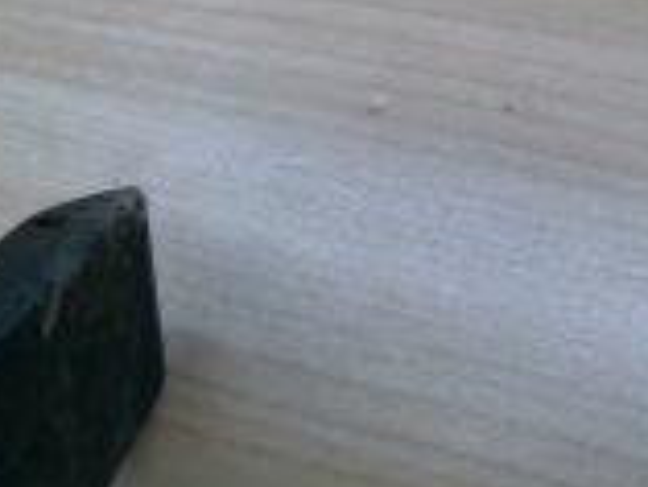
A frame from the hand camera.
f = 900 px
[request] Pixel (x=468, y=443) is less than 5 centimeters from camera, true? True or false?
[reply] False.
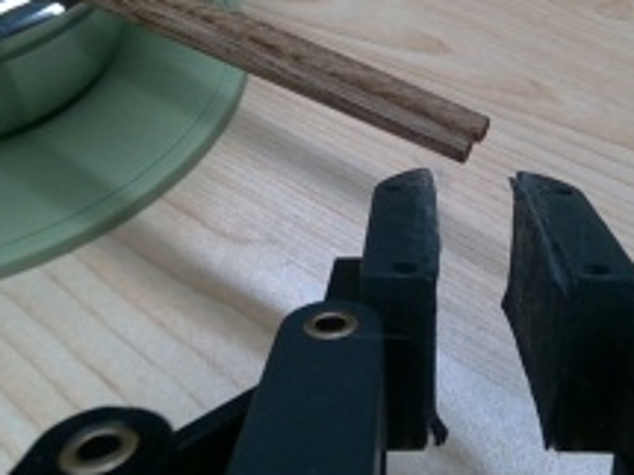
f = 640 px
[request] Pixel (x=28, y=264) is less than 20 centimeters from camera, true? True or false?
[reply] True.
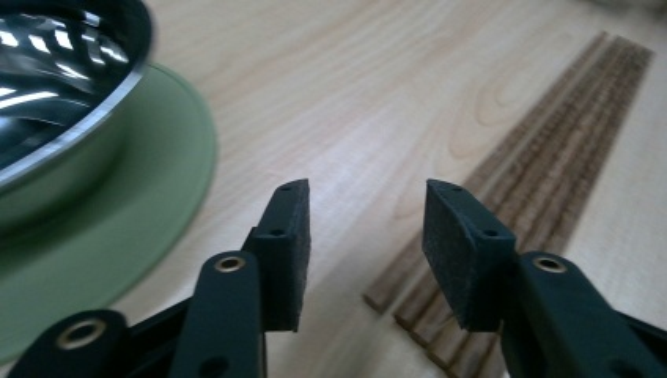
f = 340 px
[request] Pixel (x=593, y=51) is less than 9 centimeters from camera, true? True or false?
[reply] False.
